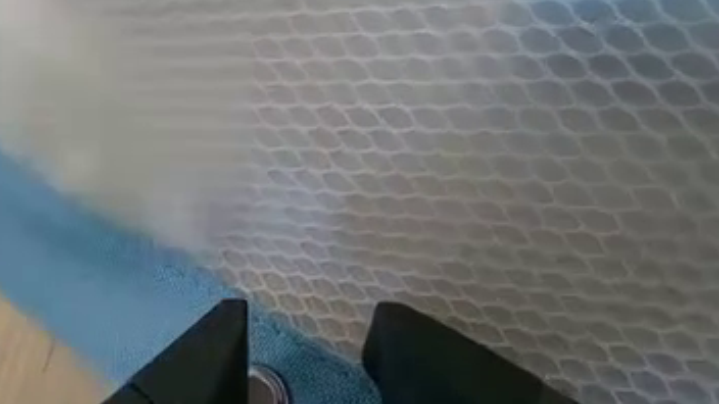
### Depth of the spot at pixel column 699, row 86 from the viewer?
about 3.9 inches

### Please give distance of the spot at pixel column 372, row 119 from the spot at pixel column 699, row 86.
about 1.8 inches

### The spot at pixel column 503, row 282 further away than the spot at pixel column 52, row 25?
no

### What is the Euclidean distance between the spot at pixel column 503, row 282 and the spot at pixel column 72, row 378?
about 3.3 inches

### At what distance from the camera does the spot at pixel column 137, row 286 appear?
about 4.8 inches

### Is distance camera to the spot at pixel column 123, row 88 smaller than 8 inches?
yes

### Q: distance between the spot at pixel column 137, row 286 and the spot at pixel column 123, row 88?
about 1.6 inches

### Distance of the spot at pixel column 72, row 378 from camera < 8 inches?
yes

